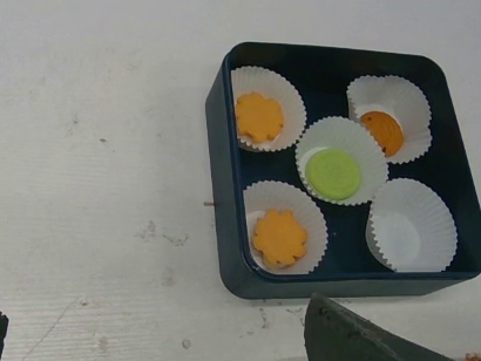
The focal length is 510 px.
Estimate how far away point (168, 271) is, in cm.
37.3
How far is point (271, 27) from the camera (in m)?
0.46
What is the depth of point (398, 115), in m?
0.44
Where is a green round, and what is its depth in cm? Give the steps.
Position in the image: (332, 168)
Endpoints: (314, 154), (353, 192)
Apparent size = sqrt((353 - 314)^2 + (192 - 154)^2) = 54 px
Real size ≈ 4.3 cm
Depth = focal length * real size / apparent size = 510 * 4.3 / 54 = 40.6 cm
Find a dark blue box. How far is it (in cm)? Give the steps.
Position in the image: (319, 68)
Endpoints: (343, 48), (352, 295)
Apparent size = sqrt((352 - 343)^2 + (295 - 48)^2) = 247 px
Real size ≈ 19.6 cm
Depth = focal length * real size / apparent size = 510 * 19.6 / 247 = 40.5 cm
